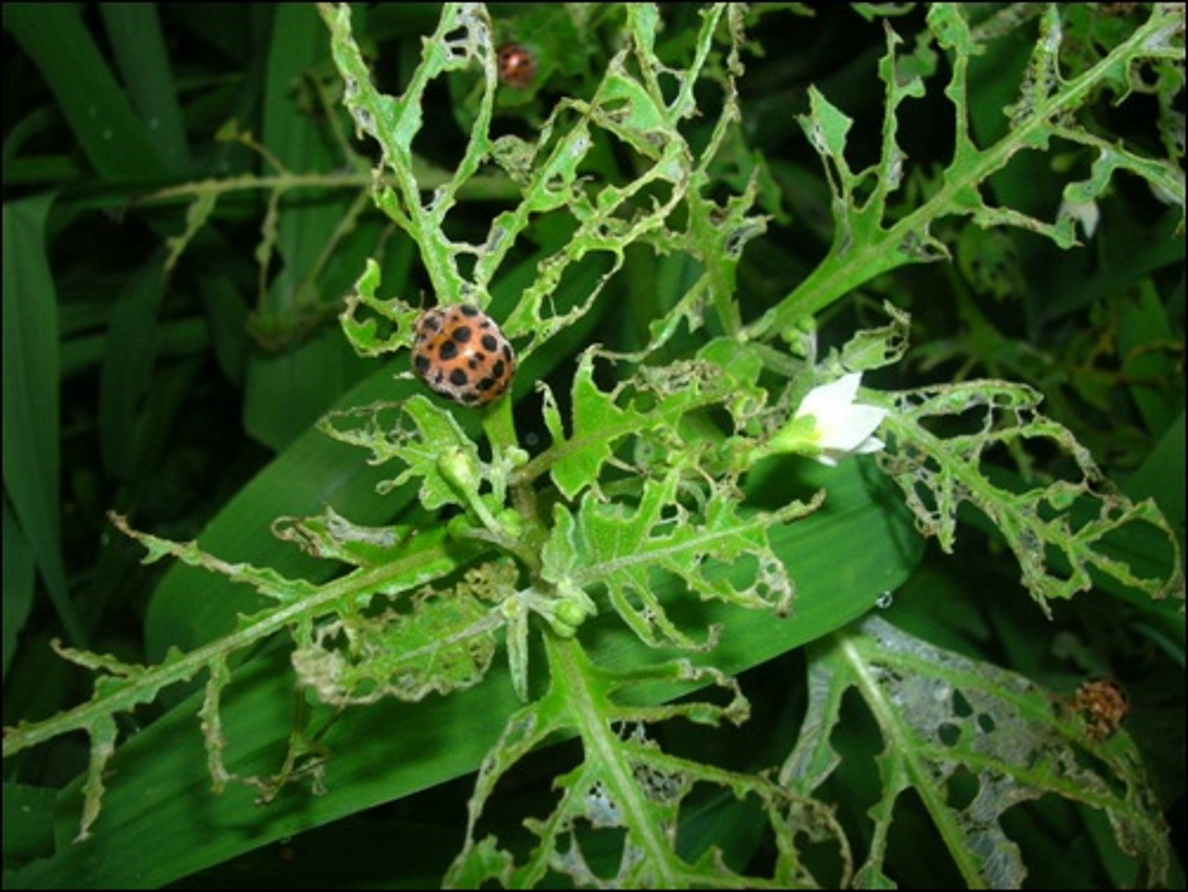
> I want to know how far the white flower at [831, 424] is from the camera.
Maybe 12.6 cm.
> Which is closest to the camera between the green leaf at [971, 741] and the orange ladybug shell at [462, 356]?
That's the orange ladybug shell.
